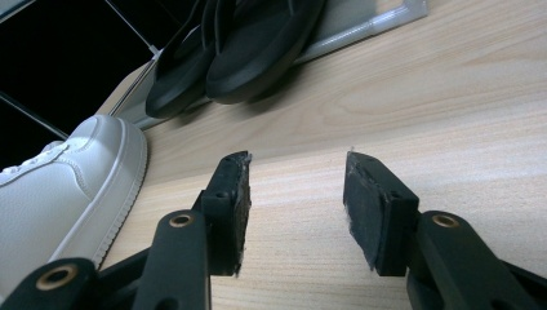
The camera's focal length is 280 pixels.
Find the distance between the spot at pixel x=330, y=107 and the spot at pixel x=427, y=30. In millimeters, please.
76 millimeters

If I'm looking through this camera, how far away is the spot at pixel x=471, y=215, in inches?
4.0 inches

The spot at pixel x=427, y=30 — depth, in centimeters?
17.2 centimeters

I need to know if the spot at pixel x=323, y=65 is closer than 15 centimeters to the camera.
No

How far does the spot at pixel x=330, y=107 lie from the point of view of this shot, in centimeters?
17.9 centimeters

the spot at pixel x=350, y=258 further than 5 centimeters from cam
Yes

